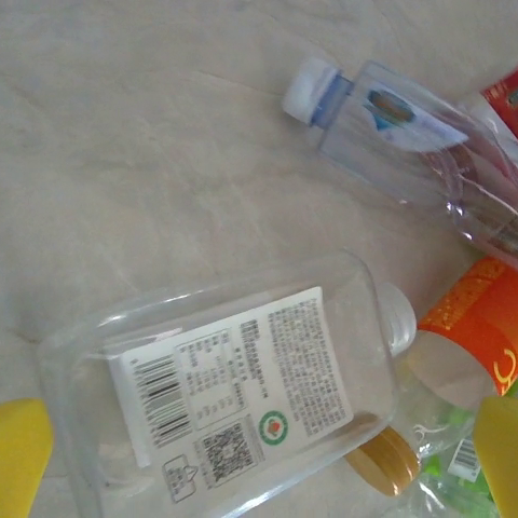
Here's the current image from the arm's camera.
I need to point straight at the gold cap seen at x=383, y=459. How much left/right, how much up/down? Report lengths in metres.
To line the gripper up with the gold cap seen at x=383, y=459, it should move 0.06 m to the right and 0.10 m down.
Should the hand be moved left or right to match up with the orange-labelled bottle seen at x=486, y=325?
To grasp the orange-labelled bottle seen at x=486, y=325, the jaws have to slide right.
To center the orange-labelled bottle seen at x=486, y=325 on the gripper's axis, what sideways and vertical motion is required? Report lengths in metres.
The alignment correction needed for the orange-labelled bottle seen at x=486, y=325 in the gripper frame is 0.12 m to the right and 0.06 m down.
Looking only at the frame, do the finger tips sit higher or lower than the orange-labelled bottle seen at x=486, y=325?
In the frame, the finger tips appear lower than the orange-labelled bottle seen at x=486, y=325.
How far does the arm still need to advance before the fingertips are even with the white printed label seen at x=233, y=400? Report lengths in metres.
The white printed label seen at x=233, y=400 lies ahead of the gripper tips, along the gripper axis, by 0.05 m.
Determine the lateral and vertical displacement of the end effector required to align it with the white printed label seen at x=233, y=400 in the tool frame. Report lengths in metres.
The sideways and vertical offset from the gripper's axis to the white printed label seen at x=233, y=400 is 0.01 m to the left and 0.04 m down.
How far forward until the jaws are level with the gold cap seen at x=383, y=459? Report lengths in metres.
Ignoring sideways offset, the gold cap seen at x=383, y=459 is ahead of the fingertips along the tool axis by 0.07 m.
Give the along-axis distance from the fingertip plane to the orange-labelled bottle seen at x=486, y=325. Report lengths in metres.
In the gripper's forward direction, the gap from the tips to the orange-labelled bottle seen at x=486, y=325 measures 0.12 m.
